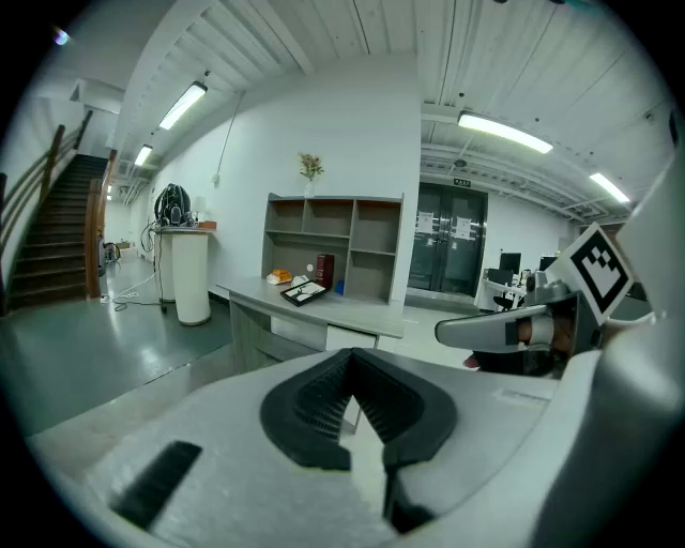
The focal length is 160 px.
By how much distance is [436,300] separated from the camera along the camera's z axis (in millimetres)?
3274

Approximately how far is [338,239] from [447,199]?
327.9 cm

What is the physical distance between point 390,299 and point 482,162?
352.2cm

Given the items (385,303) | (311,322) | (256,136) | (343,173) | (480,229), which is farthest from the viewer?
(480,229)

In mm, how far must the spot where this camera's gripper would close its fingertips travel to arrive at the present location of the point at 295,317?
651

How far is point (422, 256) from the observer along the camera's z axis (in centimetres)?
331.4

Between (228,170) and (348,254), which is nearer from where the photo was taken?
(348,254)

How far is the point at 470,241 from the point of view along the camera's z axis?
301.4 cm

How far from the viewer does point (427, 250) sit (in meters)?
3.273

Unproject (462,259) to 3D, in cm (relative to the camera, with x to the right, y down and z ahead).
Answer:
(250.5, -24.9, 309.4)

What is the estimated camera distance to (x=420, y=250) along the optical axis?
331.6cm

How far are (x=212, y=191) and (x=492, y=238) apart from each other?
5.057 meters

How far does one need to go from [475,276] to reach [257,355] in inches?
161.79

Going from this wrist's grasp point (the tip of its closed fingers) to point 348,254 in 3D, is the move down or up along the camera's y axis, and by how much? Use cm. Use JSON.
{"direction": "up", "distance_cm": 15.3}

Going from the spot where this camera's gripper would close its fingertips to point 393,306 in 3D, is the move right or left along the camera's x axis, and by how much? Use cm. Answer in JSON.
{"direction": "right", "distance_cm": 25.1}

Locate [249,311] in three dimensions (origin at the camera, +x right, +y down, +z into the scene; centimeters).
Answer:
(-67.0, 28.2, 99.5)

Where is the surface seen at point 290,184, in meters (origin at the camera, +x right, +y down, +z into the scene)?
(-0.446, -0.677, 1.141)

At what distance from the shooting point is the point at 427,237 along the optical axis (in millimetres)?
3242

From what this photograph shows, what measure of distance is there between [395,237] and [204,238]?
4.862 ft

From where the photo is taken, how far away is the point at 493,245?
116.29 inches

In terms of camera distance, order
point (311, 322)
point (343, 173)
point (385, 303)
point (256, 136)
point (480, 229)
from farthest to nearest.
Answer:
1. point (480, 229)
2. point (256, 136)
3. point (343, 173)
4. point (385, 303)
5. point (311, 322)

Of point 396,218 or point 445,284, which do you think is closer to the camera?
point 396,218

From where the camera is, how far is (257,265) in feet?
4.162

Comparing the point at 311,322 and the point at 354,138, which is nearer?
the point at 311,322

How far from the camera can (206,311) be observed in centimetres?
110.5

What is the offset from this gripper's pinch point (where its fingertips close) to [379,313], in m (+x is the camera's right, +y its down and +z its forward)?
(0.149, 0.156, 0.671)

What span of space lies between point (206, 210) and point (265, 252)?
1157 mm
